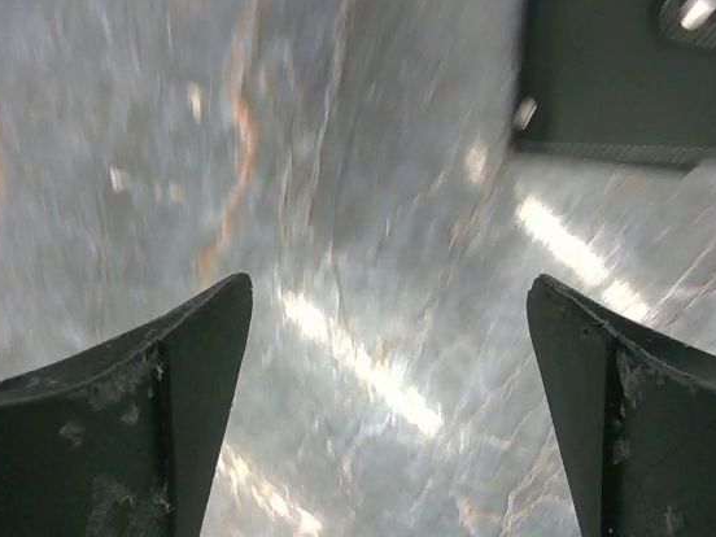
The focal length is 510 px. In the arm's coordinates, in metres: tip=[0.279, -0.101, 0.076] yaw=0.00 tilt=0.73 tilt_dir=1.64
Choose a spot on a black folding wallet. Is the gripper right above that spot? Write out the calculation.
Black folding wallet: at (649, 5)
Where the gripper would land: (397, 247)
Gap right in the image ≈ 0.089 m
Gap up in the image ≈ 0.089 m
Image right, in the arm's axes = (cos(yaw), sin(yaw)) = (cos(0.00), sin(0.00)) = (1.000, 0.000)
Image up, in the arm's axes = (-sin(yaw), cos(yaw)) = (0.000, 1.000)
Move = gap right * image right + gap up * image up = 0.089 * (1.000, 0.000) + 0.089 * (0.000, 1.000) = (0.089, 0.089) m
Goal = tip + move = (0.279, -0.101) + (0.089, 0.089) = (0.368, -0.012) m
Distance to move = sqrt(0.089^2 + 0.089^2) = 0.126 m
Lined up (within 0.02 m)? 0.126 >= 0.02, so no
